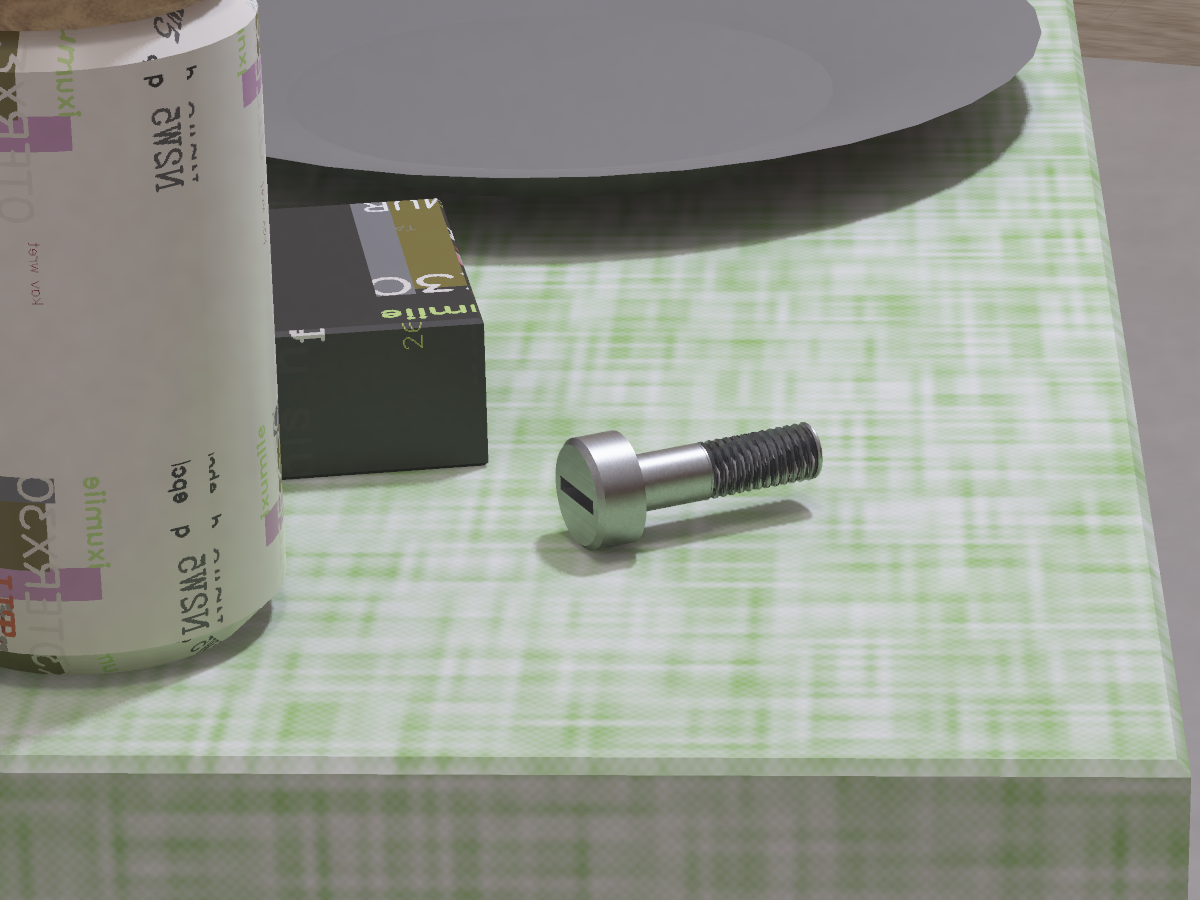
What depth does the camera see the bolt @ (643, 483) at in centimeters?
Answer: 75.2 cm
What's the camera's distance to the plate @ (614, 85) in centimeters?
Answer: 99.3 cm
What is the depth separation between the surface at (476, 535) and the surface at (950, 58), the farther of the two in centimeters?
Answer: 20.8 cm
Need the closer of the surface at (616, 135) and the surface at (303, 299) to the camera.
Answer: The surface at (303, 299)
